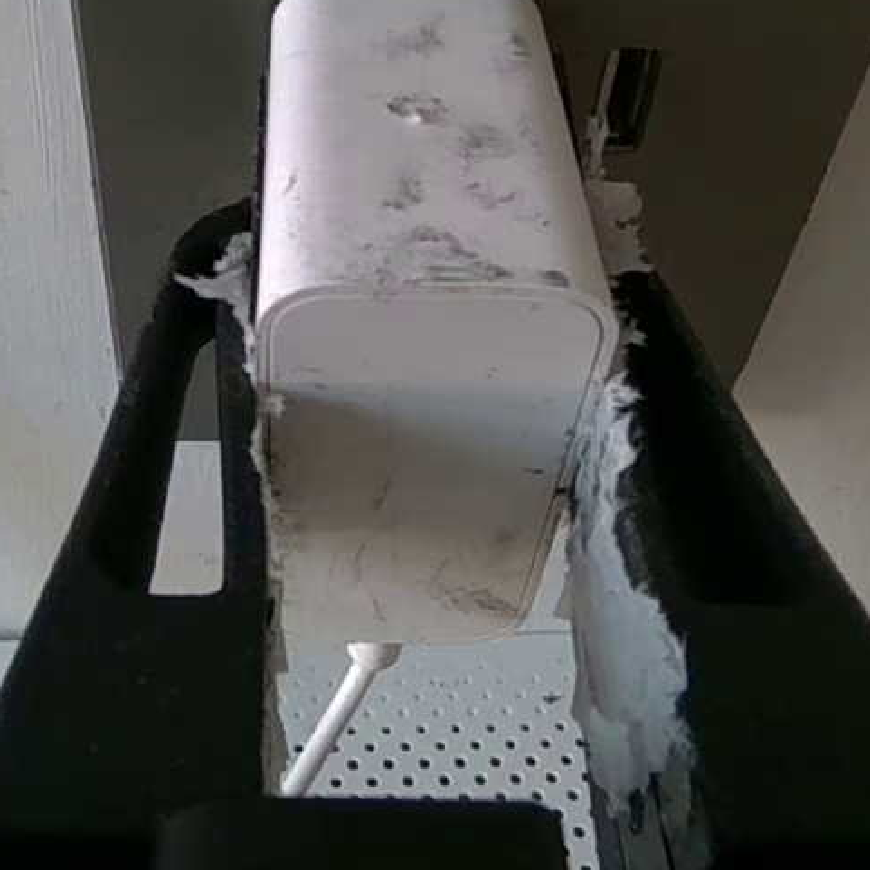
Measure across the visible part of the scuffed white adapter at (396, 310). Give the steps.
True size ≈ 2.9 cm
Endpoints: (255, 310), (612, 310)
Size in pixels = 612 - 255 = 357 px
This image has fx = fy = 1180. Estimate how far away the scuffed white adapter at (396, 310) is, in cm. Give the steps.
Depth = focal length × true size / size in pixels = 1180 × 2.9 / 357 = 9.6 cm
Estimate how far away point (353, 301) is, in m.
0.094
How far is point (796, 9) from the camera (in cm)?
12.4
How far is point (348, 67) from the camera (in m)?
0.112
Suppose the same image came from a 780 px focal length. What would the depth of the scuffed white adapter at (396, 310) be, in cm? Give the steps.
Depth = focal length × true size / size in pixels = 780 × 2.9 / 357 = 6.3 cm
